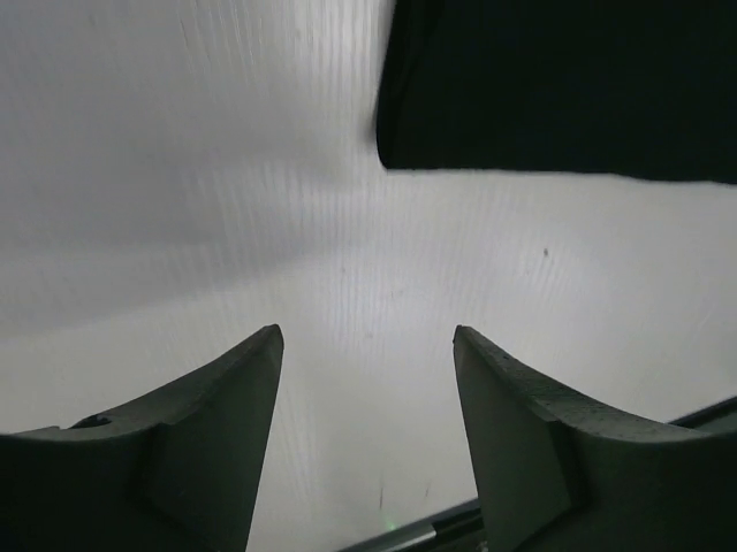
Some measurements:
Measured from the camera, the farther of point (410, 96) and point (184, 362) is point (184, 362).
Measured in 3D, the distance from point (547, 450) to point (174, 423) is 6 cm.
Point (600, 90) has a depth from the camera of 18 cm.
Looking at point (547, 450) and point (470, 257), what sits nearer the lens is point (547, 450).
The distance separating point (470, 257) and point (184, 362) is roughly 14 cm.
